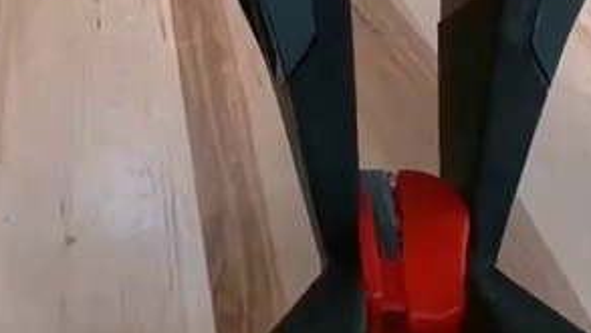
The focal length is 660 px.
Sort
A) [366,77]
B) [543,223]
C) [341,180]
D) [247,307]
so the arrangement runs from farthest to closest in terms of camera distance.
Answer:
[366,77]
[543,223]
[247,307]
[341,180]

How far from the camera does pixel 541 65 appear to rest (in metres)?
0.110

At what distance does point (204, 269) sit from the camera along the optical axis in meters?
0.157

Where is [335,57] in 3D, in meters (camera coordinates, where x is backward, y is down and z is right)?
(-0.105, -0.017, 0.007)

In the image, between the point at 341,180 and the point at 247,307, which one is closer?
the point at 341,180

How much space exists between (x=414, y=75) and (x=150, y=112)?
0.290 ft

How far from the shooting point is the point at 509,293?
8.6cm

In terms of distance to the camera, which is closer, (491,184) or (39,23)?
(491,184)

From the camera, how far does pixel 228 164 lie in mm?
182

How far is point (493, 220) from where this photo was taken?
0.111m

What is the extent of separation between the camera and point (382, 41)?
0.235 metres

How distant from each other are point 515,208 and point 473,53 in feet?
0.252

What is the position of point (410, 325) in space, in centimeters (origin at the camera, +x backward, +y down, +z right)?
(-8.9, 2.2, 1.6)

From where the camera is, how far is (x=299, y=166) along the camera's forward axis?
110mm

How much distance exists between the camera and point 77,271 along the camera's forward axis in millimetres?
154

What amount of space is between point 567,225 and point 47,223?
0.136 m

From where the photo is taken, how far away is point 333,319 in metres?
0.080

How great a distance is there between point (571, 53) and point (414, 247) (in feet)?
0.579

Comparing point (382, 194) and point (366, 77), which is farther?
point (366, 77)

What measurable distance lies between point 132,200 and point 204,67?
60 mm

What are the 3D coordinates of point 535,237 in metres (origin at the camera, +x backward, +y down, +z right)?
(-0.172, 0.019, 0.065)

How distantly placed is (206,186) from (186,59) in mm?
57

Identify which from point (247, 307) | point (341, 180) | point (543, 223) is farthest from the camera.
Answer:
point (543, 223)
